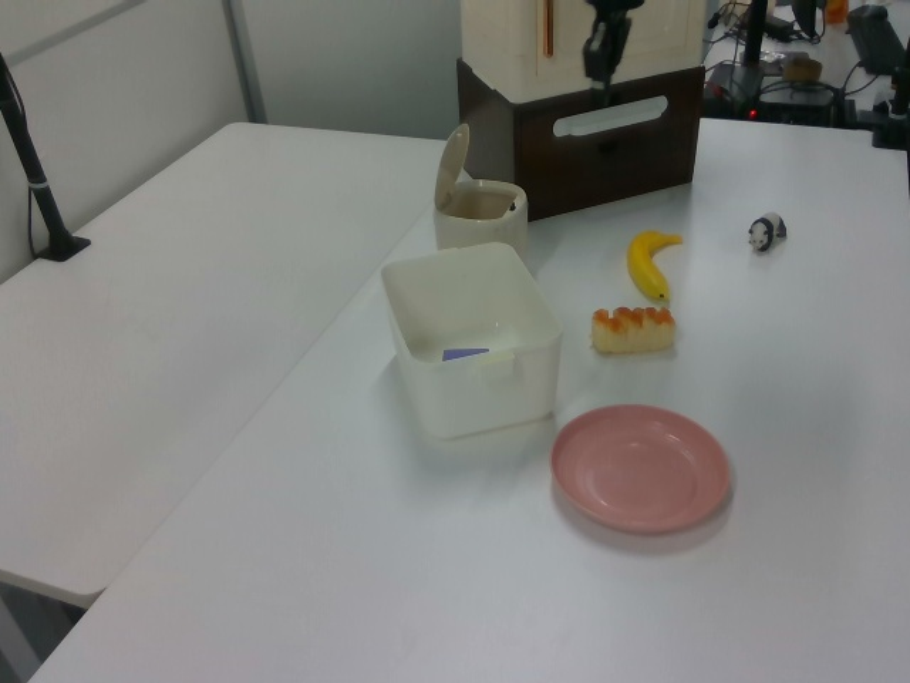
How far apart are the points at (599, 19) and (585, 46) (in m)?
0.04
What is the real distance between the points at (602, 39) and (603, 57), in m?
0.02
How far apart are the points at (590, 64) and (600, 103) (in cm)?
7.1
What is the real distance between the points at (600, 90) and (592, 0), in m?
0.11
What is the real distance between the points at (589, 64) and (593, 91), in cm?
5.6
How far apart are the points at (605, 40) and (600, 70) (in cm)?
3.4
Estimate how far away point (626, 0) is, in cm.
100.8
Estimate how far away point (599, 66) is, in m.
1.04
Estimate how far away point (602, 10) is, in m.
1.02
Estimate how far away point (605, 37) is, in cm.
103.2
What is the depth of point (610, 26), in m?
1.03
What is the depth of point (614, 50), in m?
1.06
